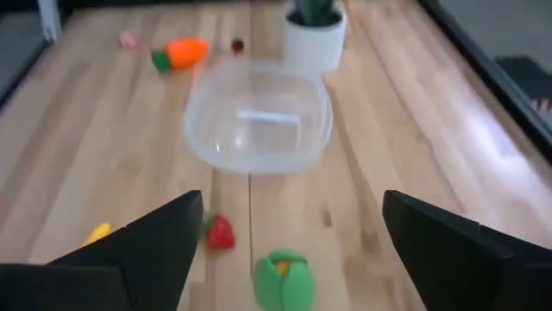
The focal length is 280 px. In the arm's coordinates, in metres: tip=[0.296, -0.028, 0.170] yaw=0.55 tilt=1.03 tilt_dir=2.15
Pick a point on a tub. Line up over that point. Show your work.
Tub: pixel (258, 117)
Going straight down, the gripper lands at: (295, 275)
Offset right in the picture: about -0.040 m
Offset up in the picture: about 0.227 m
Picture right, in the arm's axes = (cos(yaw), sin(yaw)) = (cos(0.55), sin(0.55)) = (0.853, 0.523)
Picture up, in the arm's axes = (-sin(yaw), cos(yaw)) = (-0.523, 0.853)
Move = offset right * picture right + offset up * picture up = -0.040 * (0.853, 0.523) + 0.227 * (-0.523, 0.853) = (-0.153, 0.173) m
New position = tip + move = (0.296, -0.028) + (-0.153, 0.173) = (0.143, 0.145) m
Distance to move = sqrt((-0.153)^2 + 0.173^2) = 0.231 m
Lined up already (within 0.02 m)? 0.231 >= 0.02, so no
